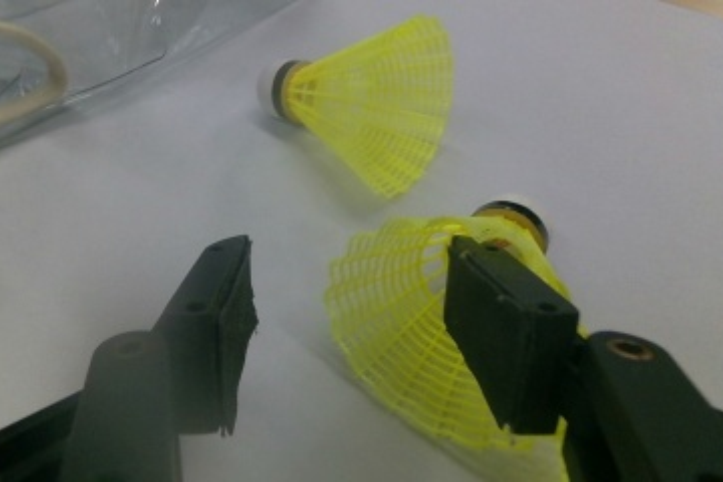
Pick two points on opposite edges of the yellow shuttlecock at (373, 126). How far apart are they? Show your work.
True size ≈ 5.8 cm
Edge pixels: (347, 49), (396, 193)
Size in pixels = √((396 - 347)² + (193 - 49)²) = 152 px
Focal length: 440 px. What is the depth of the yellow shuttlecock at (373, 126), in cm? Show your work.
Distance = focal length · true size / size in pixels = 440 · 5.8 / 152 = 16.8 cm
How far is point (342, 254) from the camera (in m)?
0.159
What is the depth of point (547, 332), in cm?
6.8
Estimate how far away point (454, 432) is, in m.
0.120
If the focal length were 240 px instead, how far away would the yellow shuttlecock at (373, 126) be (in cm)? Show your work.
Distance = focal length · true size / size in pixels = 240 · 5.8 / 152 = 9.2 cm
